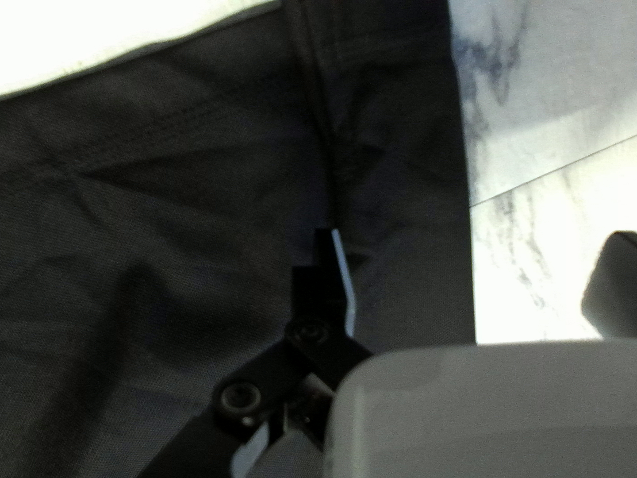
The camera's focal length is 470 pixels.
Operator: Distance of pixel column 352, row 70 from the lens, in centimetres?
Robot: 15.4 centimetres.
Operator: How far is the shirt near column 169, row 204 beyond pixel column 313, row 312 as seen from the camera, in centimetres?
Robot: 2.9 centimetres.
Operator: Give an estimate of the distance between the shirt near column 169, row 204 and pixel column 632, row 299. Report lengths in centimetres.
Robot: 13.8 centimetres.
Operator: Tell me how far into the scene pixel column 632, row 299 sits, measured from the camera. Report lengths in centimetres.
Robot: 14.0 centimetres.
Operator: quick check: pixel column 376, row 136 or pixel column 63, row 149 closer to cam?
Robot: Pixel column 63, row 149.
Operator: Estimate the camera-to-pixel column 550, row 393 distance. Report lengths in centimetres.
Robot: 7.2 centimetres.
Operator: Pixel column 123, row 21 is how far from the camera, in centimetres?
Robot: 12.9 centimetres.
